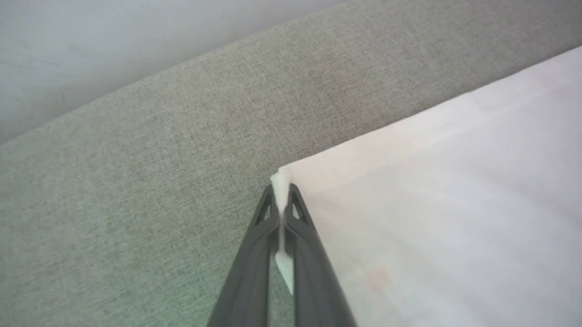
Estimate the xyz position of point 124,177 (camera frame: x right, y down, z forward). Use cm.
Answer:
(-7.8, 0.2, 10.4)

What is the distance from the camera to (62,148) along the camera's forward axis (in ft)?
0.35

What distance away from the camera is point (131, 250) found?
9.7 centimetres

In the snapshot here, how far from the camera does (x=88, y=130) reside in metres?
0.11

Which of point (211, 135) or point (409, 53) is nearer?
point (211, 135)

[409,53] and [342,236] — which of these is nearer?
[342,236]

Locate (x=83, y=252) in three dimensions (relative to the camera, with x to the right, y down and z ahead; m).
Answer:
(-0.092, 0.035, 0.095)

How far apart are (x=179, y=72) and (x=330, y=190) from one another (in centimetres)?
10.4

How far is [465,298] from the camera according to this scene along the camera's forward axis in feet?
0.34

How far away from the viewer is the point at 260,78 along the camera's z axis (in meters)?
0.12

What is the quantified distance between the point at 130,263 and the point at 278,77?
116 millimetres

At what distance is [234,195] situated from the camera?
0.344ft

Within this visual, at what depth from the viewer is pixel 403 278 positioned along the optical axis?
0.342 feet

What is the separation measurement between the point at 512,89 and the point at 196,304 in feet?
0.69

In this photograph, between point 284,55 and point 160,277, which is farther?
point 284,55

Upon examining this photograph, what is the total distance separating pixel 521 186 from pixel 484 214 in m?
0.03

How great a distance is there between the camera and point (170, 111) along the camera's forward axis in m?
0.11

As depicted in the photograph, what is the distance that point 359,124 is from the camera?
0.12m

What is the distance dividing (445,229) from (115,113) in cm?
17.8

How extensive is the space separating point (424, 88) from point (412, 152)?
40mm

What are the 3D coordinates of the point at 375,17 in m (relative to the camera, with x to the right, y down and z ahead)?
(0.055, -0.101, 0.141)
